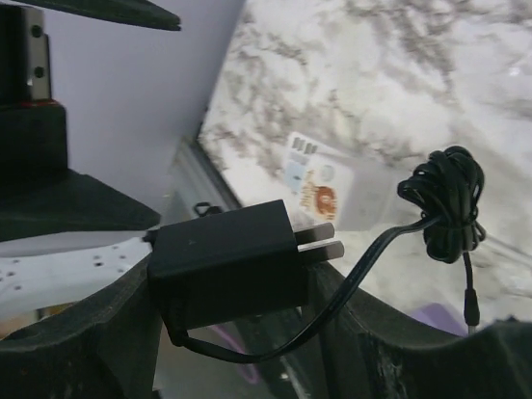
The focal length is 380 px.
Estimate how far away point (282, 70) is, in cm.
50.6
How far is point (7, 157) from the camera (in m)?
0.195
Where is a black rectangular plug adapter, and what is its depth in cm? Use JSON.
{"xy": [221, 268], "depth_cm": 11.6}
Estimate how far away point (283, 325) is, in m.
0.509
